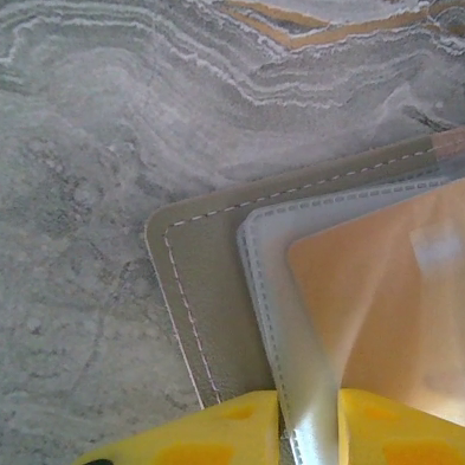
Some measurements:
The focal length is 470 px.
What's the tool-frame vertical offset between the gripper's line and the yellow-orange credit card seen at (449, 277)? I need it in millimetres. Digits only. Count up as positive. 24
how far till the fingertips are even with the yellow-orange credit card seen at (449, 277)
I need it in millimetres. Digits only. 14
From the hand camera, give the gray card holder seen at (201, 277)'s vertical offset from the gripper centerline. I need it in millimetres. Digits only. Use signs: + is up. 27
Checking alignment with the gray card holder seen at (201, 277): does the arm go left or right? left
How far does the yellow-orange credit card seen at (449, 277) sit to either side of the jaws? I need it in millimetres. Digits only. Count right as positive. 29
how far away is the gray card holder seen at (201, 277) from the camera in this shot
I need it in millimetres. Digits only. 89
